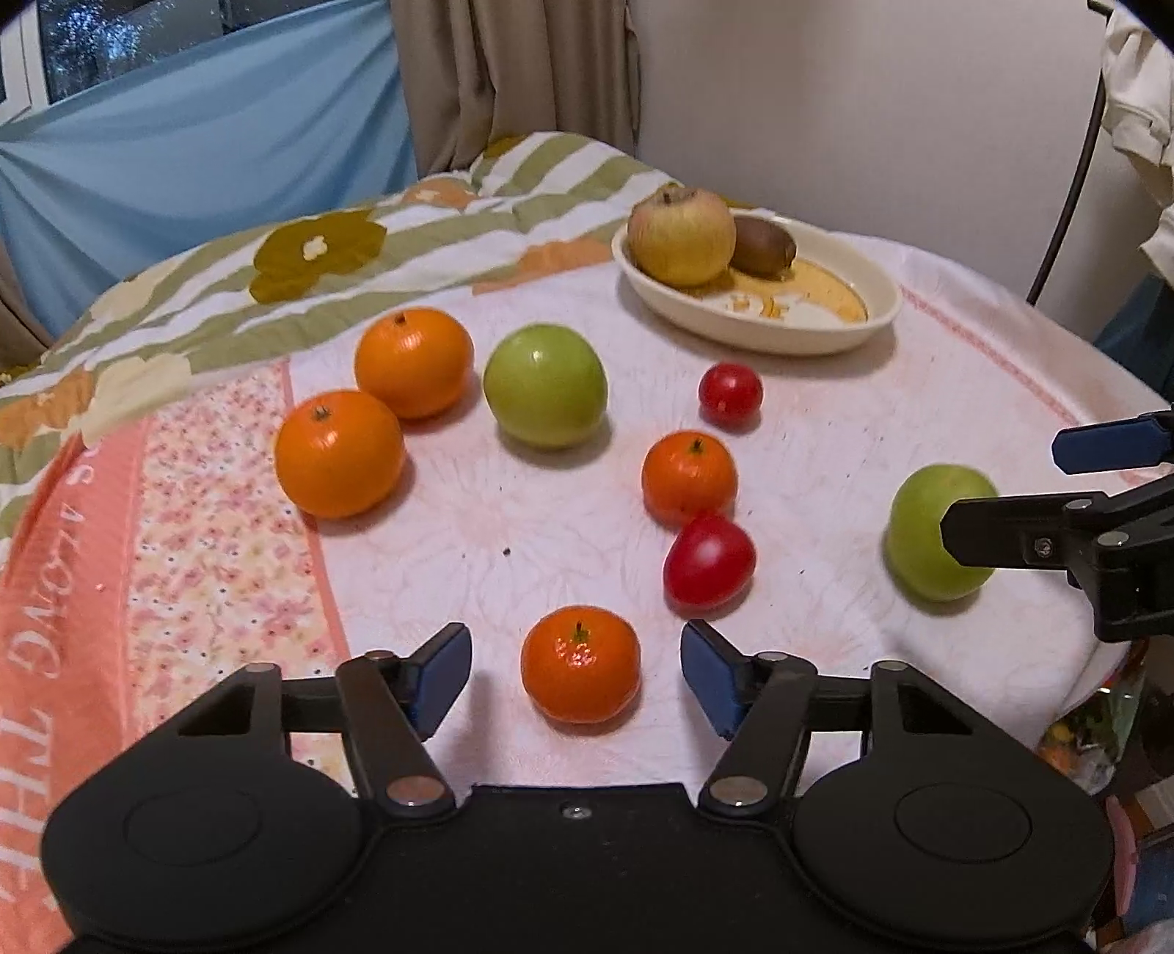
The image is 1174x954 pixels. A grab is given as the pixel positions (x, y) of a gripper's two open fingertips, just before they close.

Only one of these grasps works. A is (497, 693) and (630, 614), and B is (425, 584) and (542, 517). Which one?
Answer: A

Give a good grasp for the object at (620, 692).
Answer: [[492, 680], [674, 674]]

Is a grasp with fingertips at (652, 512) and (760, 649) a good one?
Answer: No

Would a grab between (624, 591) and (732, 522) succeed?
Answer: No

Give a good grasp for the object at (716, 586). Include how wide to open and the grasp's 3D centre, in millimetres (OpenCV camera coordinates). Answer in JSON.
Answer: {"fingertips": [[638, 558], [776, 598]], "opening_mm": 53, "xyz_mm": [47, 25, 193]}

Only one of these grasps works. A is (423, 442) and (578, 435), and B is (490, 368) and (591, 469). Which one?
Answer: B

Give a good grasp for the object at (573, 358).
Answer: [[466, 413], [632, 401]]

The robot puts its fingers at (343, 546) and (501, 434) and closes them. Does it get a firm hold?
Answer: No

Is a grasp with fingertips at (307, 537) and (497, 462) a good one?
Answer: No

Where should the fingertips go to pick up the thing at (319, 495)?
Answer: [[256, 500], [442, 441]]

